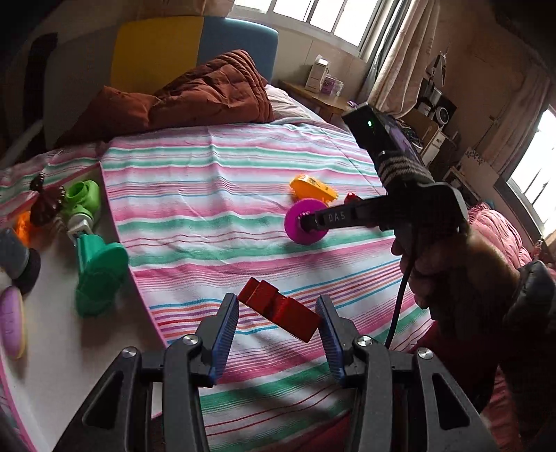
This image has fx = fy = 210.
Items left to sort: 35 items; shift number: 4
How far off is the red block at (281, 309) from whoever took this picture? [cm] 10.1 centimetres.
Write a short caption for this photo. Grippers and colourful objects on a bed
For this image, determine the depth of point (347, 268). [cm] 24.7 centimetres.
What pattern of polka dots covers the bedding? The bedding has stripes, not polka dots.
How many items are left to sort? There are 35 items left to sort.
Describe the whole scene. A bedroom is seen from above a black gripper, with a bed covered in striped bedding and a rumpled reddish-brown cover near the headboard. Several small colourful objects are on or above the bed, and a bin on the left holds more of them. On the right, a hand holds another black device, and there are windows and curtains behind.
